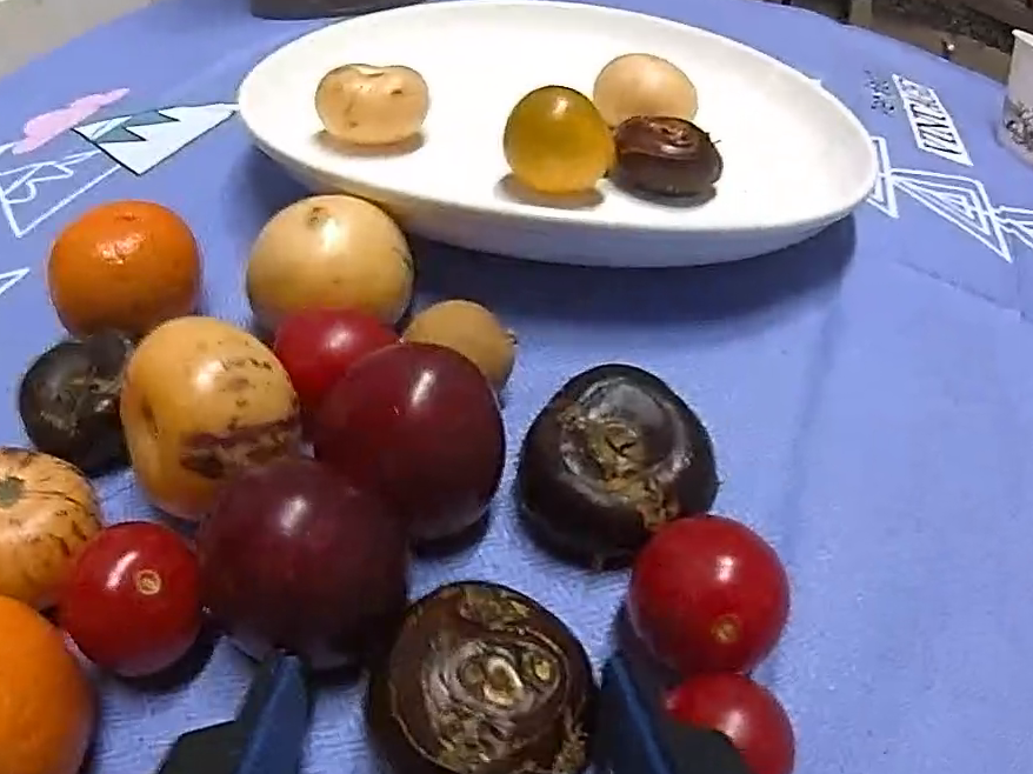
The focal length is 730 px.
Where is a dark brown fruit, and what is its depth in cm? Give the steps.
Location: (482, 682)
Edge pixels: (366, 700), (589, 711)
Size in pixels = √((589 - 366)² + (711 - 700)²) = 223 px
True size ≈ 3.7 cm
Depth = focal length · true size / size in pixels = 730 · 3.7 / 223 = 12.1 cm
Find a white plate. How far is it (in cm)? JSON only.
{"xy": [797, 157], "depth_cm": 25.8}
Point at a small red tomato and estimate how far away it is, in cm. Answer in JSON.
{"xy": [130, 598], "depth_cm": 12.2}
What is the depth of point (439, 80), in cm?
31.5
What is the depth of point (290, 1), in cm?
45.3
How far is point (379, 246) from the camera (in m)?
0.182
